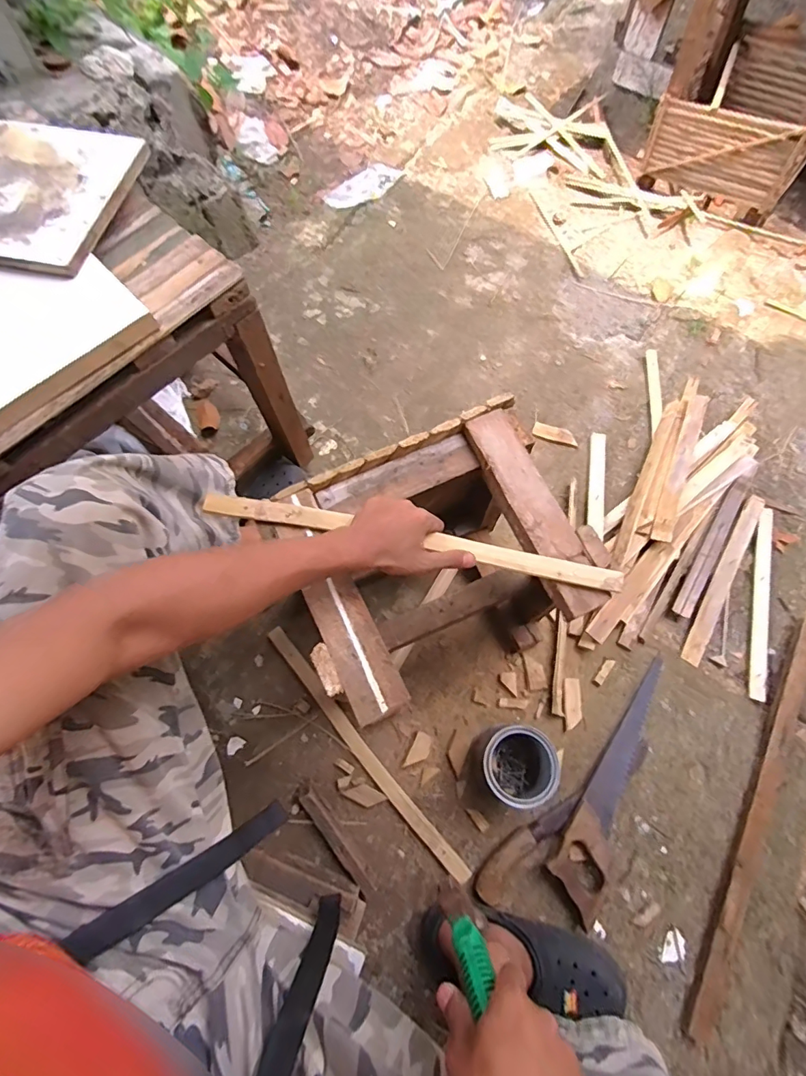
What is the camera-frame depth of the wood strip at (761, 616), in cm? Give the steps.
Edges: (764, 507), (756, 701)
Physical span parallel to the image plane ≈ 37.0 cm
Apparent span = sqrt((764 - 756)^2 + (701 - 507)^2) = 194 px
Focal length ≈ 470 px
Distance = focal length * physical span / apparent span = 470 * 37.0 / 194 = 89.6 cm
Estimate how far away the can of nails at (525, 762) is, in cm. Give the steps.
Edges: (520, 725), (520, 810)
Physical span parallel to the image plane ≈ 13.2 cm
Apparent span = 810 - 725 = 85 px
Distance = focal length * physical span / apparent span = 470 * 13.2 / 85 = 73.0 cm
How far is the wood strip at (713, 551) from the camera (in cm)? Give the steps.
Edges: (744, 481), (679, 617)
Physical span parallel to the image plane ≈ 30.0 cm
Apparent span = sqrt((744 - 679)^2 + (617 - 481)^2) = 151 px
Distance = focal length * physical span / apparent span = 470 * 30.0 / 151 = 93.4 cm
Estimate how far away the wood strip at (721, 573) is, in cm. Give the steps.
Edges: (757, 497), (687, 663)
Physical span parallel to the image plane ≈ 35.0 cm
Apparent span = sqrt((757 - 687)^2 + (663 - 497)^2) = 180 px
Distance = focal length * physical span / apparent span = 470 * 35.0 / 180 = 91.4 cm
